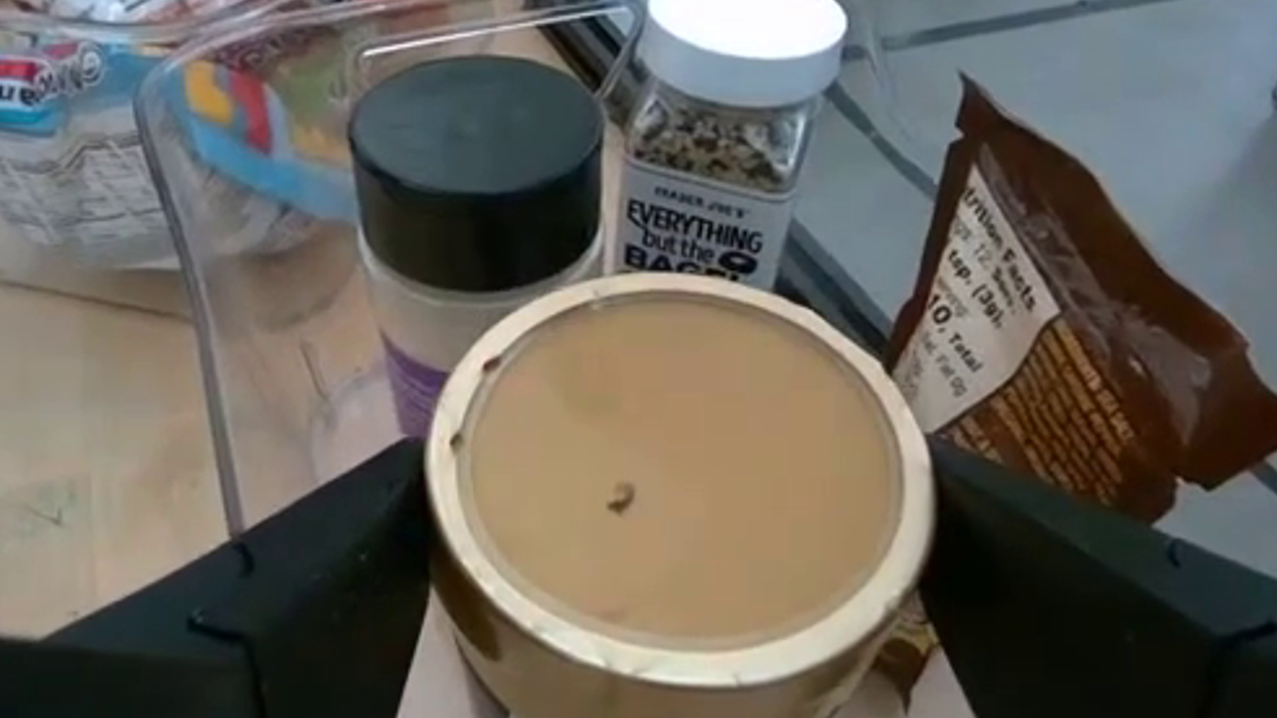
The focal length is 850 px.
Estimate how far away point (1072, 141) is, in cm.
192.7
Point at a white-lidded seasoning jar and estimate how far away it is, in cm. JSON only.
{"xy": [734, 113], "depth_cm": 18.3}
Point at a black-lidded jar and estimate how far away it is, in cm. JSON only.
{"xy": [479, 175], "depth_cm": 13.6}
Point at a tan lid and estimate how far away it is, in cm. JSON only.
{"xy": [672, 477], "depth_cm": 9.8}
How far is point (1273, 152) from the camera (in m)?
1.919
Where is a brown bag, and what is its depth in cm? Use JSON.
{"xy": [1075, 321], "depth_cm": 12.4}
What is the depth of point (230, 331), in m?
0.264
